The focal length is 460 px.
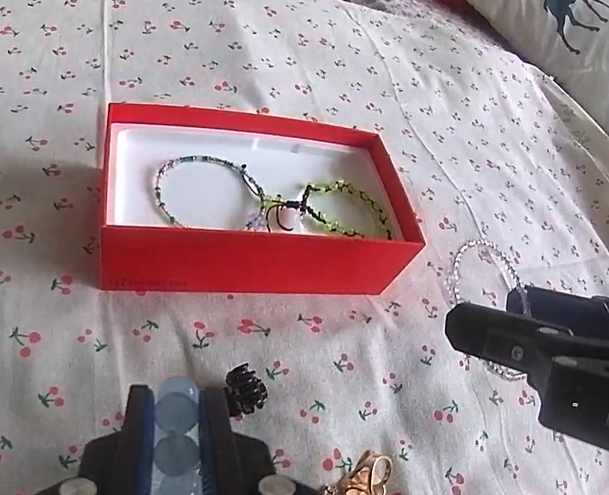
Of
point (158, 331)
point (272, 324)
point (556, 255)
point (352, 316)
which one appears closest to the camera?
point (158, 331)

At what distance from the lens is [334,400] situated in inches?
9.29

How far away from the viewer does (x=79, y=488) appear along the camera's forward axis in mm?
63

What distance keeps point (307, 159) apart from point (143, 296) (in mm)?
136

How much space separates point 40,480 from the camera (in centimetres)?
15.4

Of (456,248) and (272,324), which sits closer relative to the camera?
(272,324)

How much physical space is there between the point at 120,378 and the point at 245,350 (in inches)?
2.61

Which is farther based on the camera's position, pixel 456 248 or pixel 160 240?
pixel 456 248

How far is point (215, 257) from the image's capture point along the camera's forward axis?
0.743 ft

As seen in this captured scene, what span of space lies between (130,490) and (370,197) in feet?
0.820

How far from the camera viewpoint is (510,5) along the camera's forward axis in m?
0.731

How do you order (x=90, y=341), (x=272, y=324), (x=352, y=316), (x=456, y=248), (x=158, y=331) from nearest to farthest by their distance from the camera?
(x=90, y=341), (x=158, y=331), (x=272, y=324), (x=352, y=316), (x=456, y=248)

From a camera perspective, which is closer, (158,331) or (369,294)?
(158,331)

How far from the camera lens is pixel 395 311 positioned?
0.293 metres

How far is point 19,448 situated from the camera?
157mm

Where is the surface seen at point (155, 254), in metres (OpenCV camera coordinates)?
(-0.071, 0.003, 0.213)

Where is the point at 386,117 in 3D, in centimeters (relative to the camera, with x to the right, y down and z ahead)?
(8.7, -12.8, 44.9)

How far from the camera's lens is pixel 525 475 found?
24.7 cm

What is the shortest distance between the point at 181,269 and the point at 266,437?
0.095 m

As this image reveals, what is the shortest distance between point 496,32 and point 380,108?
1.769ft

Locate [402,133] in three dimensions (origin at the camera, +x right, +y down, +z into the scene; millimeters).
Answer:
(100, -111, 441)

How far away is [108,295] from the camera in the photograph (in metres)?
0.226

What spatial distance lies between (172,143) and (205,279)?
0.085 m
